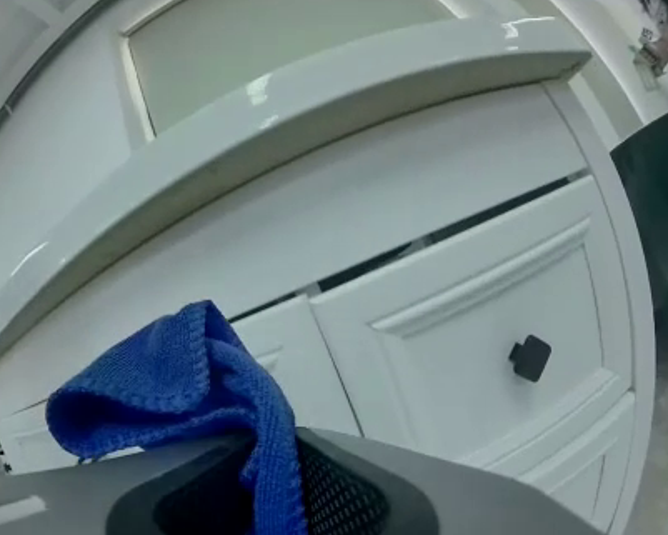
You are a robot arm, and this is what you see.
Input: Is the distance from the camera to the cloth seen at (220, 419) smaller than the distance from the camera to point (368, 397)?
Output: yep
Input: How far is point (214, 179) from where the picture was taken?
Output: around 15.6 centimeters
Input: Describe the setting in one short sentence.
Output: It is an indoor room with a white cabinet that has panelled drawers and doors under a glossy countertop.
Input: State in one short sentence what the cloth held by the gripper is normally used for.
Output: It is normally used for wiping and cleaning surfaces.
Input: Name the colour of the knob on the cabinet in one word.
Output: Black
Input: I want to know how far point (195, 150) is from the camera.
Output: around 14.6 centimeters
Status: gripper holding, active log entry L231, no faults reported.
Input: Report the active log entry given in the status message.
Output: Log entry L231
